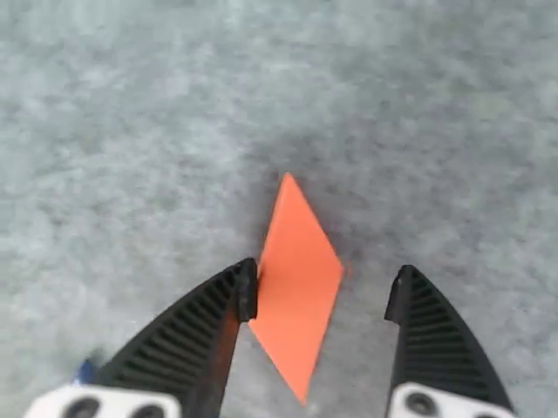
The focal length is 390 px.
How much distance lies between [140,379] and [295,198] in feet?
0.20

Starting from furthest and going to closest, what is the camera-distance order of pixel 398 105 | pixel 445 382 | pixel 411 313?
1. pixel 398 105
2. pixel 411 313
3. pixel 445 382

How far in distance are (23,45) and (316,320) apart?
0.396ft

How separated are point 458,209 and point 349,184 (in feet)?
0.12

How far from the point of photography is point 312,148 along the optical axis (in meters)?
0.12

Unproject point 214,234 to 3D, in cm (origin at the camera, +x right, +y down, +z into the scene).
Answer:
(-1.9, 1.0, 12.7)

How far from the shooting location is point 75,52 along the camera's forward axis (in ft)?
0.38

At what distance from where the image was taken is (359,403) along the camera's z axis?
0.14 metres

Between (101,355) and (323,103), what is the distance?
111mm

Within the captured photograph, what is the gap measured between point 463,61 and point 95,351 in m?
0.15

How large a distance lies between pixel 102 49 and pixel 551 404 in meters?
0.19

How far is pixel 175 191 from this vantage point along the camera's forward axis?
0.409ft

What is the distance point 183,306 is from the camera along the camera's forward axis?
0.10 m

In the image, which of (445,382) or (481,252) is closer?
(445,382)

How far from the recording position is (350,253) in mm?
129

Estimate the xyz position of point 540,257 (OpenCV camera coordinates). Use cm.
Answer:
(8.7, 1.7, 13.1)

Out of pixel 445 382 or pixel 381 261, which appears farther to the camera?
pixel 381 261

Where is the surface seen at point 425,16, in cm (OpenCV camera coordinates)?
(4.4, -5.5, 11.6)

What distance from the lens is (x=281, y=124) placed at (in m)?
0.12

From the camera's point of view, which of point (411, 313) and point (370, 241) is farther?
point (370, 241)

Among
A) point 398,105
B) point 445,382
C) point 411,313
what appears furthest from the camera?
point 398,105

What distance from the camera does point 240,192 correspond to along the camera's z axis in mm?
125

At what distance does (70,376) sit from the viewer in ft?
0.45
